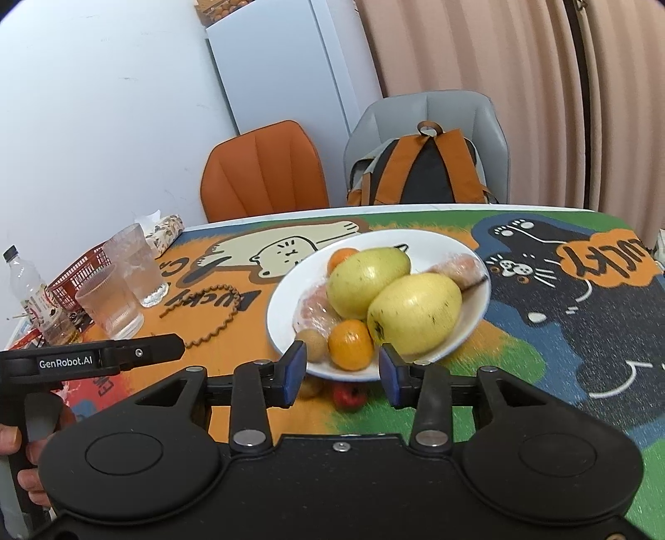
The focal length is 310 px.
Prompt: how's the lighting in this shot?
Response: the scene is evenly lit and bright enough to see everything clearly.

Prompt: Nearer to camera: the small brown fruit near <314, 344>, or the orange chair near <262, 170>?
Response: small brown fruit

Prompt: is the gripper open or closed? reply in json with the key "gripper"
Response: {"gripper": "open"}

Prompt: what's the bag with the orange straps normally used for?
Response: it's used for carrying your things around on your back.

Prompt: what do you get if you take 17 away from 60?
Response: 43

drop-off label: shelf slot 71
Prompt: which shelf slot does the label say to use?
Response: slot 71

